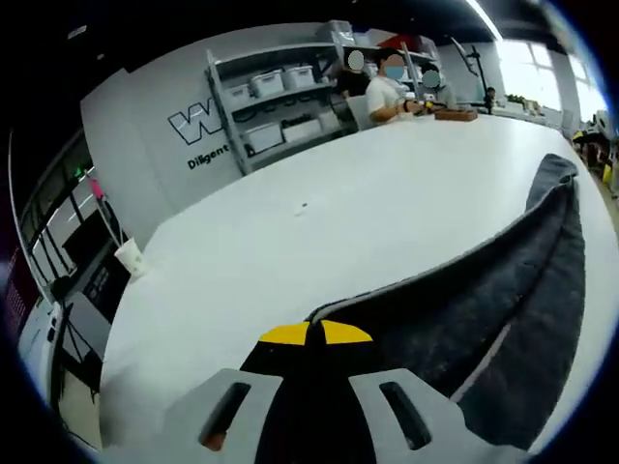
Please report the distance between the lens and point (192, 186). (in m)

Point (192, 186) sits about 2.118 meters away.

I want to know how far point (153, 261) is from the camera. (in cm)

The depth is 40.8 centimeters.

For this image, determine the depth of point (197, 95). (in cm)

I'd say 175.2 centimeters.

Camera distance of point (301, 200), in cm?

Estimated at 41.1 centimeters.

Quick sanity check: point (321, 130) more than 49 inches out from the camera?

yes

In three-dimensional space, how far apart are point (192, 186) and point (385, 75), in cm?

It comes to 230.9 centimeters.

